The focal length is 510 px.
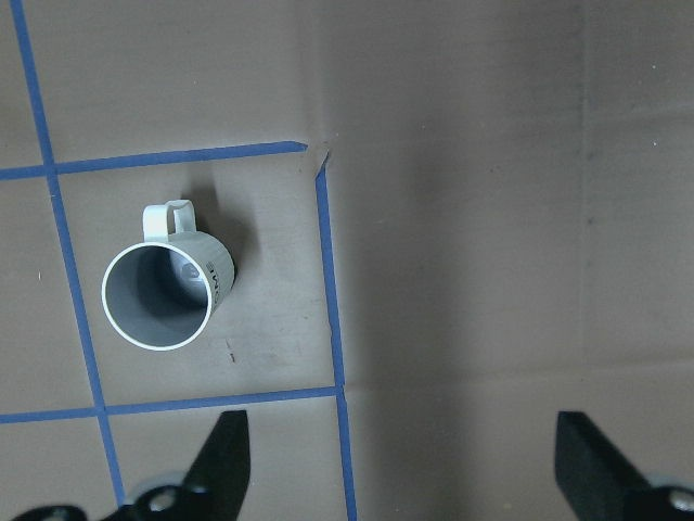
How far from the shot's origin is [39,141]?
0.44m

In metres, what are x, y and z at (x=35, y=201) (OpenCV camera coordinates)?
(-0.287, -0.052, 0.452)

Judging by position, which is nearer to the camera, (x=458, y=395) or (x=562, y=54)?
(x=562, y=54)

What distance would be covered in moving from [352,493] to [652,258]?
14.73 inches

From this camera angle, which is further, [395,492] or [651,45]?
[395,492]

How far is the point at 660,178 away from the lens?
0.46m

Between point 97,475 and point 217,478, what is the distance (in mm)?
505

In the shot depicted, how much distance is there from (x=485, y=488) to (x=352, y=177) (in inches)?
13.70

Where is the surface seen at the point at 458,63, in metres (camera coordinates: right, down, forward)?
(0.087, -0.167, 0.432)

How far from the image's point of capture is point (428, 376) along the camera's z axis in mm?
496

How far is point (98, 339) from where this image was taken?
0.48m

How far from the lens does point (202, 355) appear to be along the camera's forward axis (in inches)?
19.24

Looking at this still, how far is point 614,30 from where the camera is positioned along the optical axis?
429mm

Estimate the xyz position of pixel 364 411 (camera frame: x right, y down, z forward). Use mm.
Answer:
(8, 151, 503)

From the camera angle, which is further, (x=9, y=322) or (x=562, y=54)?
(x=9, y=322)

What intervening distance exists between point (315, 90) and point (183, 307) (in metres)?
0.23

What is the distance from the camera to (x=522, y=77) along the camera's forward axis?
0.44 m

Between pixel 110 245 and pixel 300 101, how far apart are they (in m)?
0.22

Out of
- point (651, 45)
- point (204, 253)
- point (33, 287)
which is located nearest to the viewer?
point (204, 253)

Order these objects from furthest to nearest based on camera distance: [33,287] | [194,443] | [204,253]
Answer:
[194,443] > [33,287] > [204,253]

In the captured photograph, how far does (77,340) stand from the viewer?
48.3cm

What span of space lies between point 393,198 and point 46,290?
0.33 m

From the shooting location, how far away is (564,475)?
0.425ft
